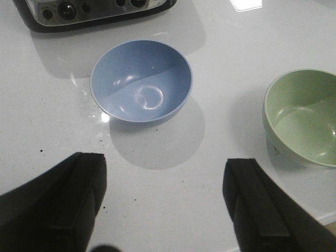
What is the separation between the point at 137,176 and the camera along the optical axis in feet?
1.087

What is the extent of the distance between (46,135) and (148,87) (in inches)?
6.28

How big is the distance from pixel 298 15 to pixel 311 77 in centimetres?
19.4

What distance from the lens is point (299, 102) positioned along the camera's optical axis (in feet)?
1.194

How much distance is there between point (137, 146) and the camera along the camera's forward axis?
352 mm

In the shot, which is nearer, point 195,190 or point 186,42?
point 195,190

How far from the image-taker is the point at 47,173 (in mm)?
91

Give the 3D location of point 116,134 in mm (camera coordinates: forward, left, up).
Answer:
(361, 73, -28)

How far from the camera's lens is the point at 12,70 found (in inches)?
16.36

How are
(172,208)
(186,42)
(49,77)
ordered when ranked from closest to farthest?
(172,208)
(49,77)
(186,42)

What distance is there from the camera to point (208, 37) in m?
0.451

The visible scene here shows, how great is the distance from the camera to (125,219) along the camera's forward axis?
0.306 meters

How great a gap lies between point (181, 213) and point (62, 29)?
34.7 centimetres

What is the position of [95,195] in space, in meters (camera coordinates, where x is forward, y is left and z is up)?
(0.097, 0.027, -0.030)

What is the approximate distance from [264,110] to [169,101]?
13.3 cm

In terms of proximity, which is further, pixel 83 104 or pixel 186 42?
pixel 186 42

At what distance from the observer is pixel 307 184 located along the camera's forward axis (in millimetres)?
325
